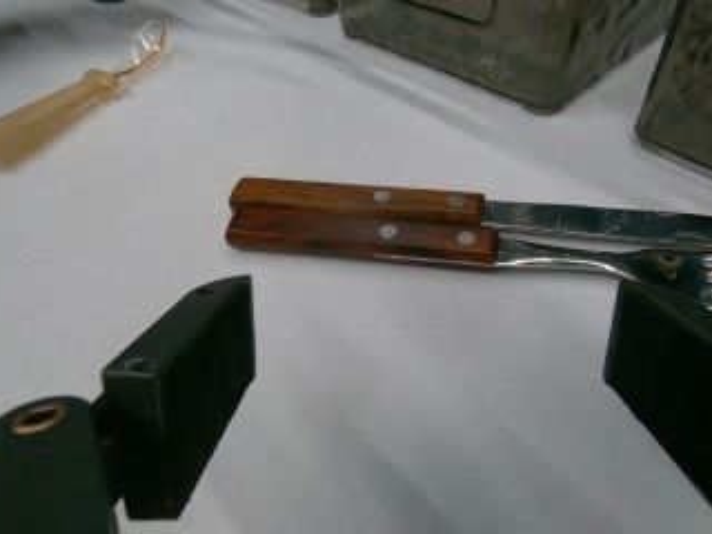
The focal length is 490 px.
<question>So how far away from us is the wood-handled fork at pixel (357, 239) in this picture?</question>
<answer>Approximately 16.8 centimetres.</answer>
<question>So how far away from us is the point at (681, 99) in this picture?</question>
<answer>Approximately 16.5 centimetres.</answer>
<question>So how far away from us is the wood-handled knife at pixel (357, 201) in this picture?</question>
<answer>Approximately 17.7 centimetres.</answer>
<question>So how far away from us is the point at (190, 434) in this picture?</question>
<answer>Approximately 7.1 centimetres.</answer>
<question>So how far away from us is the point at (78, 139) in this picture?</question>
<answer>Approximately 25.8 centimetres.</answer>
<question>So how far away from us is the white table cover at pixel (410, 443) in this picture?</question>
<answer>Approximately 12.7 centimetres.</answer>
